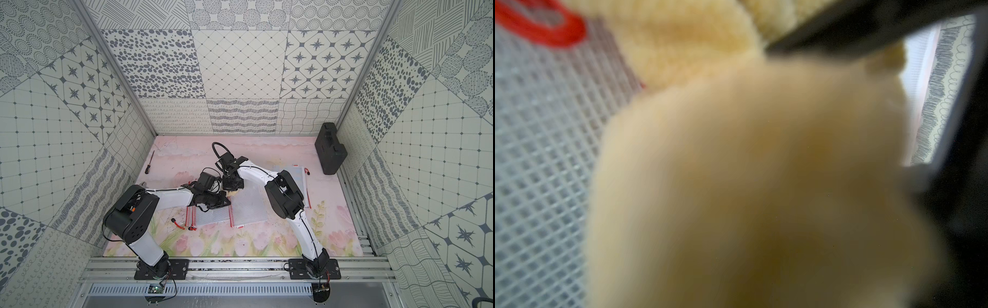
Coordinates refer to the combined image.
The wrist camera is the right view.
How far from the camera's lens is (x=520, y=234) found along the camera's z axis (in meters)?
0.047

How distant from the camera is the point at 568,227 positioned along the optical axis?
2.11 inches

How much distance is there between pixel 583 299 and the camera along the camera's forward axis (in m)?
0.060

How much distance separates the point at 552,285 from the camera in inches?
2.14

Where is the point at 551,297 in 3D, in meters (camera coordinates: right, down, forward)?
(-0.059, 0.041, 0.055)

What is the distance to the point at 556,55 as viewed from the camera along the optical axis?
4.3cm

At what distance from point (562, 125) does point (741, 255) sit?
0.190 feet

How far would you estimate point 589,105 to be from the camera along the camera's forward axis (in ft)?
0.163

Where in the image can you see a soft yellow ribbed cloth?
[744,185]

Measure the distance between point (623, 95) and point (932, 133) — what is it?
26.09 inches

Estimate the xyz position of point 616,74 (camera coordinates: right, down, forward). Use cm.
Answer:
(-3.7, -2.2, 5.2)

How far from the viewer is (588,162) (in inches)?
2.07

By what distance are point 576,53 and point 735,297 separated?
0.241 ft

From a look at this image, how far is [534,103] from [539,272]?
4.6 centimetres

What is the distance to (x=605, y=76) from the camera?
0.050m
